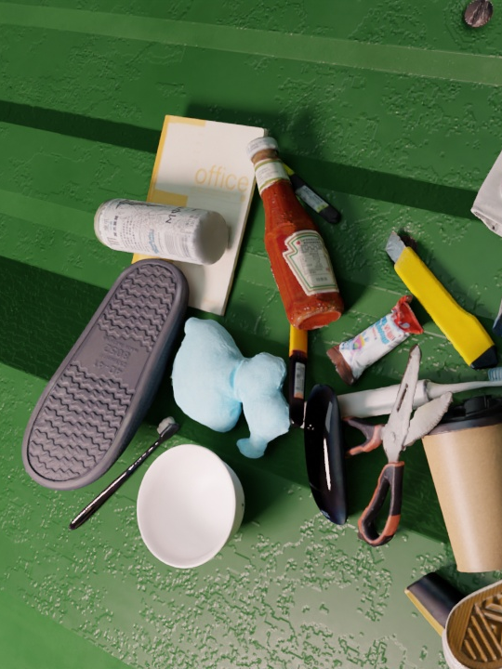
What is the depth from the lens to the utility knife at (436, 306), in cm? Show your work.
Opposite edges: (389, 236), (492, 366)
Physical span across the view ≈ 15.8 cm
Span in the image = √((492 − 389)² + (366 − 236)²) = 166 px
Focal length ≈ 850 px
Distance from the camera = focal length × physical span ÷ span in the image = 850 × 15.8 ÷ 166 = 80.9 cm
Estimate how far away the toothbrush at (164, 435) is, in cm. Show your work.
Opposite edges: (175, 419), (69, 526)
Physical span across the view ≈ 16.5 cm
Span in the image = √((175 − 69)² + (526 − 419)²) = 151 px
Distance from the camera = focal length × physical span ÷ span in the image = 850 × 16.5 ÷ 151 = 92.9 cm
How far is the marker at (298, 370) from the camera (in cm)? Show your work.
Opposite edges: (298, 329), (296, 426)
Physical span across the view ≈ 9.7 cm
Span in the image = √((298 − 296)² + (426 − 329)²) = 97 px
Distance from the camera = focal length × physical span ÷ span in the image = 850 × 9.7 ÷ 97 = 85.0 cm
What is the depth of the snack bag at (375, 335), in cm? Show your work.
Opposite edges: (335, 370), (414, 313)
Physical span across the view ≈ 9.4 cm
Span in the image = √((414 − 335)² + (370 − 313)²) = 97 px
Distance from the camera = focal length × physical span ÷ span in the image = 850 × 9.4 ÷ 97 = 82.4 cm
